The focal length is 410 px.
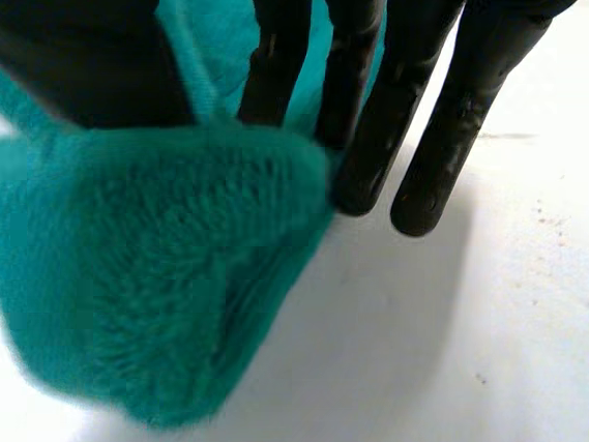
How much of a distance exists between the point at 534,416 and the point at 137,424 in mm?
100

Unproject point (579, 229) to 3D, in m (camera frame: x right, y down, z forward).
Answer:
(0.111, 0.003, 0.159)

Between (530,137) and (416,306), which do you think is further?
(530,137)

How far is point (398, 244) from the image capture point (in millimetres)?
140

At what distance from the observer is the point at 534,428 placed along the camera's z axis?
0.101m

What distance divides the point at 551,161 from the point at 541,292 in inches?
3.44

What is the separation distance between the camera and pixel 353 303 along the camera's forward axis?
4.75 inches

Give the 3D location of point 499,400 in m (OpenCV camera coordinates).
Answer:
(0.053, 0.046, 0.105)

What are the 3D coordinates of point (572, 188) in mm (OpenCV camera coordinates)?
(121, -14, 178)

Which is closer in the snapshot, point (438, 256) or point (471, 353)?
point (471, 353)

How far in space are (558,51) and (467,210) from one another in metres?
0.235

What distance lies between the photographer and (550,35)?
33.5 cm

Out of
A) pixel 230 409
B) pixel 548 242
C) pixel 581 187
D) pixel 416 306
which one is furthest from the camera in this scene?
pixel 581 187

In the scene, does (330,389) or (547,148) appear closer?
(330,389)

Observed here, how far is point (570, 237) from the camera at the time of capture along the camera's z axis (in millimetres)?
155

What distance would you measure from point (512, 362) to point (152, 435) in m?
0.097

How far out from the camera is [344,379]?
0.104 m

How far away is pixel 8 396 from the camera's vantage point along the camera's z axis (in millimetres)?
99

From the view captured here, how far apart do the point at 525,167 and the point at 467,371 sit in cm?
11.6

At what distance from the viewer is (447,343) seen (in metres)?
0.115

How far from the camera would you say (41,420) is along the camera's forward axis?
0.319ft

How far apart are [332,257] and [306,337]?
0.030 metres

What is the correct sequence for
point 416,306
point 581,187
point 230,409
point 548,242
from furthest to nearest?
point 581,187 > point 548,242 > point 416,306 > point 230,409
